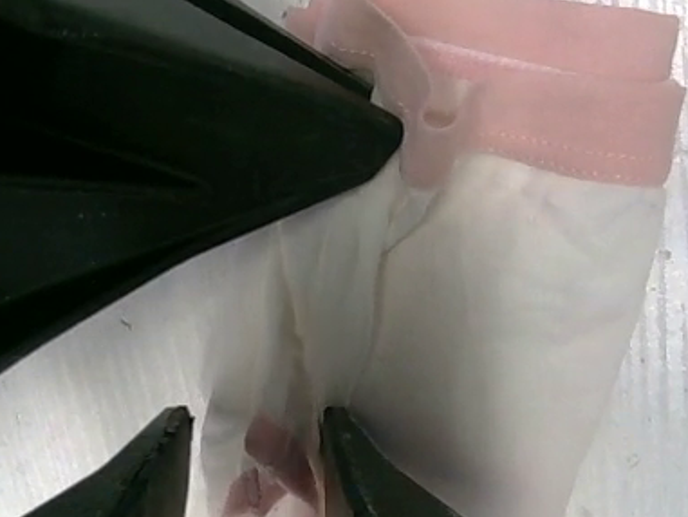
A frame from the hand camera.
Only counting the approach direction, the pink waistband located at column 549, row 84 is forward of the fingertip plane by 3.2 cm.
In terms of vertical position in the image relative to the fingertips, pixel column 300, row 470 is further down.
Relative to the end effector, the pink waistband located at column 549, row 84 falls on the right.
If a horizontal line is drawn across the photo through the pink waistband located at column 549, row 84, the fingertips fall below it.
